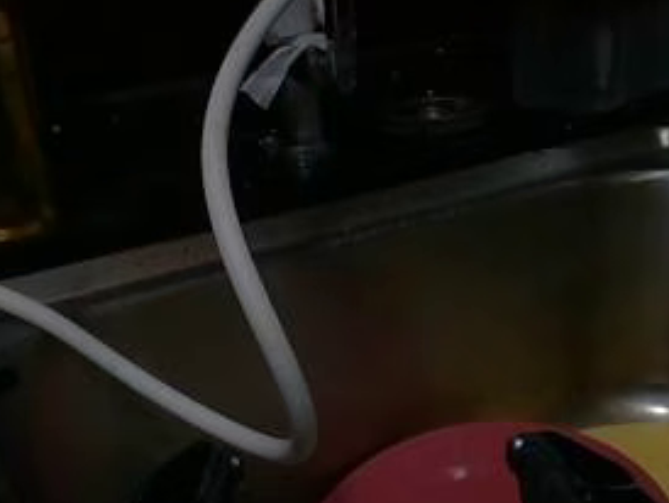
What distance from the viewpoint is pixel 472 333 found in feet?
2.113

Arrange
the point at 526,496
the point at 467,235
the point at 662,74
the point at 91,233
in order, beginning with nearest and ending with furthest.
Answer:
the point at 526,496
the point at 91,233
the point at 467,235
the point at 662,74

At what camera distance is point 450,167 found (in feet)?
2.097

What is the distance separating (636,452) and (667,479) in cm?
3.3

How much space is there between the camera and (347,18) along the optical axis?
22.49 inches

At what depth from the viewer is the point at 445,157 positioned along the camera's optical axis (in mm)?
650

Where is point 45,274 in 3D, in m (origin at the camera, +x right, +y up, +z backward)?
(-0.152, -0.012, -0.513)

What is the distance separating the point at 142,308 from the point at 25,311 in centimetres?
6.8

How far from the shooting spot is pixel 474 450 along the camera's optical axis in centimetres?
61.9

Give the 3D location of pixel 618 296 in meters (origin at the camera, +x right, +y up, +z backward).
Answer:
(0.191, -0.031, -0.680)

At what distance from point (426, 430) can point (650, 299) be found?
0.180m

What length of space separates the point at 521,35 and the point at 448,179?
0.491 feet

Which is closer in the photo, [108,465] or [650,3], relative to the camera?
[108,465]

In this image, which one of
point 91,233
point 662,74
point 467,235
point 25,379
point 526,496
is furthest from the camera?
point 662,74

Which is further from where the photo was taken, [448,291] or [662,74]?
[662,74]

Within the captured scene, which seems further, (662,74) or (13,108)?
(662,74)

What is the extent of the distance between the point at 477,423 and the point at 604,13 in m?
0.291

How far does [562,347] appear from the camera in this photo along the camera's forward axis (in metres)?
0.680

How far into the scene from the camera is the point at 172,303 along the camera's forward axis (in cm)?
53.7

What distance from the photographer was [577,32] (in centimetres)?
70.2

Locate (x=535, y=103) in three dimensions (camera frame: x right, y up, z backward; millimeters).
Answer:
(143, 106, -733)

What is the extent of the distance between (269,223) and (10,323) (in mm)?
160

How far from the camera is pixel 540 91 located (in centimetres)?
73.0
